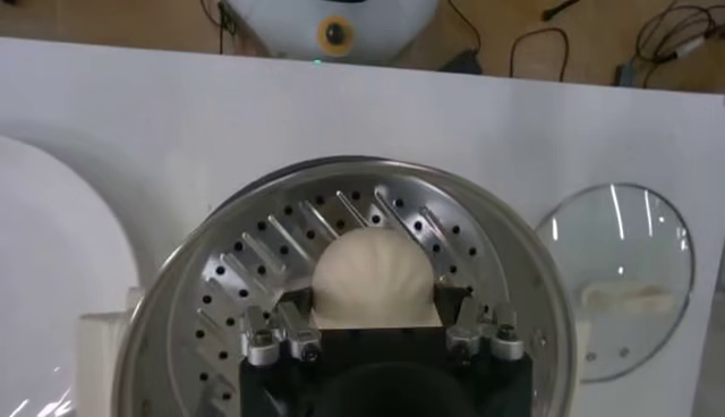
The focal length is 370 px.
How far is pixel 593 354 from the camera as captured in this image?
0.535m

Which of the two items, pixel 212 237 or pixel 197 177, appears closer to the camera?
pixel 212 237

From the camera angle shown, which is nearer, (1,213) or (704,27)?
(1,213)

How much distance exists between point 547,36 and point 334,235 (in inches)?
49.12

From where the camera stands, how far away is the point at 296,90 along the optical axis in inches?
16.13

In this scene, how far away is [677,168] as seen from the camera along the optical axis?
0.524 meters

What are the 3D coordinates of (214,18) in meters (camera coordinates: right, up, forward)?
(-0.422, 0.550, 1.038)

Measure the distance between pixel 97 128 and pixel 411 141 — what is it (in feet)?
1.100

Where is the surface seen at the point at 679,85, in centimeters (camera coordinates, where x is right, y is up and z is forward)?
(112.3, 46.2, 132.0)

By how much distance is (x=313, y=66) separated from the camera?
0.409 m

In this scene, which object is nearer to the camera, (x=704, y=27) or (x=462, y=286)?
(x=462, y=286)

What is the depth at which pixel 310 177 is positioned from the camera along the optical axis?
0.801ft

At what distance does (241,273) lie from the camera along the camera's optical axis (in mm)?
282

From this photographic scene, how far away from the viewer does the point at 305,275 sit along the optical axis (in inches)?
11.43

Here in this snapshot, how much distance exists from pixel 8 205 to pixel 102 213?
9.3 centimetres

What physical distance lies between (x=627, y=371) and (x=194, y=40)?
4.041ft

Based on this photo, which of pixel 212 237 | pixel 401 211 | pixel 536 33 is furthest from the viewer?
pixel 536 33

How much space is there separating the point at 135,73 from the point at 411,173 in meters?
0.324

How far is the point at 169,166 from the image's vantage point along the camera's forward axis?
0.397 m

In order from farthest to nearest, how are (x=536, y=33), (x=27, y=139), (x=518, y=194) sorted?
(x=536, y=33), (x=518, y=194), (x=27, y=139)

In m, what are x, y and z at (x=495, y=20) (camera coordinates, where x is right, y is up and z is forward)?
(0.407, 0.605, 1.155)

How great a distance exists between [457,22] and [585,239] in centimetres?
87.7

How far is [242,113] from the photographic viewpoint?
0.403m
